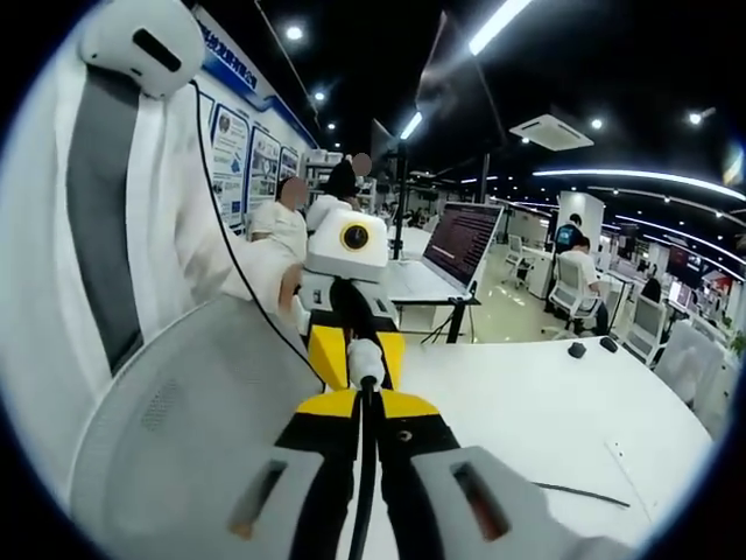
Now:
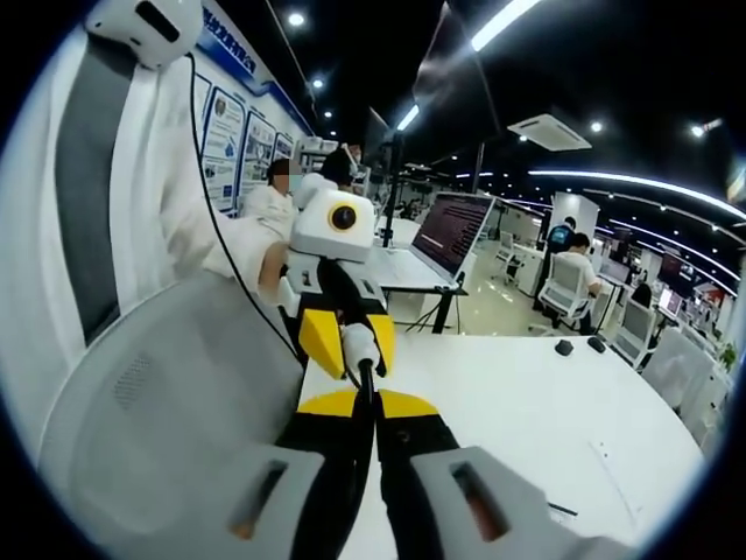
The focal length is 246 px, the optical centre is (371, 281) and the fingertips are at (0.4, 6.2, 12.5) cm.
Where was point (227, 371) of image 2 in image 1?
[249, 392]
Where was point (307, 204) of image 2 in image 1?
[319, 225]
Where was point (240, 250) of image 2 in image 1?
[257, 274]
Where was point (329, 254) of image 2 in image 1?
[343, 274]
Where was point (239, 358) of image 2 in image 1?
[260, 378]
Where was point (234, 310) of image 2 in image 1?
[253, 332]
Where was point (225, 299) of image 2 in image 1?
[244, 321]
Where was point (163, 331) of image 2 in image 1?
[186, 357]
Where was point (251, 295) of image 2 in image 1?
[268, 317]
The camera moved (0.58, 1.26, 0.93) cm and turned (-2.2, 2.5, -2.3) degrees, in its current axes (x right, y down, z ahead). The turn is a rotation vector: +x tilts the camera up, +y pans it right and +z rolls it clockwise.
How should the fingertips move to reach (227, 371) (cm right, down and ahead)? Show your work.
Same point in image 1: (249, 392)
Lens distortion: too large to triangulate
Estimated depth ≈ 25.5 cm
Right of the camera ≈ -18.0 cm
Down from the camera ≈ 11.2 cm
Offset = (right, down, depth) − fingertips = (-18.0, 11.2, 25.5) − (0.4, 6.2, 12.5) = (-18.4, 5.0, 13.0) cm
Between the fingers? no
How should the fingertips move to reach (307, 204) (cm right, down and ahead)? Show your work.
Same point in image 1: (319, 225)
Lens distortion: too large to triangulate
Estimated depth ≈ 21.0 cm
Right of the camera ≈ -5.9 cm
Down from the camera ≈ -7.0 cm
Offset = (right, down, depth) − fingertips = (-5.9, -7.0, 21.0) − (0.4, 6.2, 12.5) = (-6.3, -13.2, 8.5) cm
Between the fingers? no
